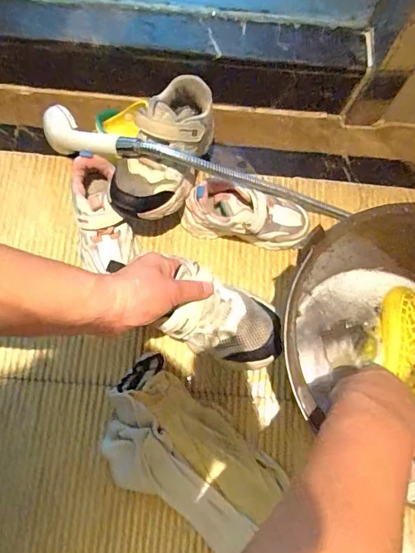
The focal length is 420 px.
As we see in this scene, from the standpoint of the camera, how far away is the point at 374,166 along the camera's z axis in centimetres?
64.6

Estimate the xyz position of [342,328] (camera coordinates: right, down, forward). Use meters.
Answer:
(0.167, 0.065, 0.513)

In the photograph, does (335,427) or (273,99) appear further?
(273,99)

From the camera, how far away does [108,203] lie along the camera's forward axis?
500 millimetres

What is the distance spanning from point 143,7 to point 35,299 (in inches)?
17.67

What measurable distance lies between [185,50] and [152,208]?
0.763ft

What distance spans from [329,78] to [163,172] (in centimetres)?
28.0

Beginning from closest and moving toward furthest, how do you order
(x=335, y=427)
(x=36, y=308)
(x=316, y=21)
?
1. (x=335, y=427)
2. (x=36, y=308)
3. (x=316, y=21)

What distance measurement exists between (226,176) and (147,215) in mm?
108

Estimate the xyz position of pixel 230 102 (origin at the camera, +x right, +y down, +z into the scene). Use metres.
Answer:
(0.035, -0.267, 0.641)

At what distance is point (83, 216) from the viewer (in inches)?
20.04

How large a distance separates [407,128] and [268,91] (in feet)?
0.736

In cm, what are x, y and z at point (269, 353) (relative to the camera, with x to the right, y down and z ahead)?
(6.5, 8.1, 44.0)

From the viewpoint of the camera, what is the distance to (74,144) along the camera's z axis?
54.8 centimetres

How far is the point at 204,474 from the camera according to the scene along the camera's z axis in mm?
494

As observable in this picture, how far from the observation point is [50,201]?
59.9 centimetres

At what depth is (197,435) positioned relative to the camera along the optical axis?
19.93 inches

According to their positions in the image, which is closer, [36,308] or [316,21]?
[36,308]

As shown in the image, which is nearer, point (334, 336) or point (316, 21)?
point (334, 336)

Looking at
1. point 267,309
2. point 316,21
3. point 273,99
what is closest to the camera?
point 267,309

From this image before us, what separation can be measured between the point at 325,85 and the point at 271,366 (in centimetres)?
40.5

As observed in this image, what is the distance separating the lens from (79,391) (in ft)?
1.748

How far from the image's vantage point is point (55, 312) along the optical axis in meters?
0.319
